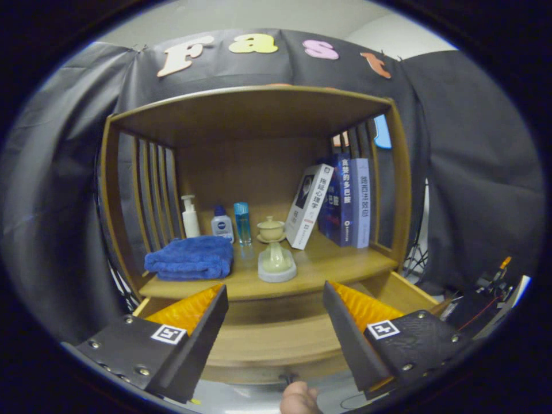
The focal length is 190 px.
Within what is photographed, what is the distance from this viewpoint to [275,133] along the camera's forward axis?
1.758 ft

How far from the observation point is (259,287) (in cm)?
30.7

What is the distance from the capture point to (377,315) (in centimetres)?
8.1

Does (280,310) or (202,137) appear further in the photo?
(202,137)

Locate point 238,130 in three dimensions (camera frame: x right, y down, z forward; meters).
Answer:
(-0.101, -0.241, 0.472)

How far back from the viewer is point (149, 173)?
37.6cm

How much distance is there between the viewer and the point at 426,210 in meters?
0.88

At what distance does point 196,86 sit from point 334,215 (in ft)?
2.50

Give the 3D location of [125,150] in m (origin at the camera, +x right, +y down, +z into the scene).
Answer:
(-0.590, -0.263, 0.532)

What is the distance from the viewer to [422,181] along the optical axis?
785 mm

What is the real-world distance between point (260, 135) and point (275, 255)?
0.42 metres

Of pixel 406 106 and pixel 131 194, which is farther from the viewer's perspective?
pixel 406 106

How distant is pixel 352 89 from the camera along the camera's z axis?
65.9cm

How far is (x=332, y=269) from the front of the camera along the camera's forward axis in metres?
0.35

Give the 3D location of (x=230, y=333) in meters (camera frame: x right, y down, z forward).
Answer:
(-0.090, 0.285, 0.281)

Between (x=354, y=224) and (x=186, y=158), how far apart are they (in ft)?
1.89

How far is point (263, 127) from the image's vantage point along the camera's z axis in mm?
463

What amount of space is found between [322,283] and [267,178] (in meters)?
0.43

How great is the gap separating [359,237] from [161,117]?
54.6cm

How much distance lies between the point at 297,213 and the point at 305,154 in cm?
25.3

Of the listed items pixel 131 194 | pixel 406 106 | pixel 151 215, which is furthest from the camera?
pixel 406 106

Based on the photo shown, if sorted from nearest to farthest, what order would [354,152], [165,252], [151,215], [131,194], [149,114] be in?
[149,114]
[165,252]
[151,215]
[354,152]
[131,194]

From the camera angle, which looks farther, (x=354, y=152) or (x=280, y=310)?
(x=354, y=152)
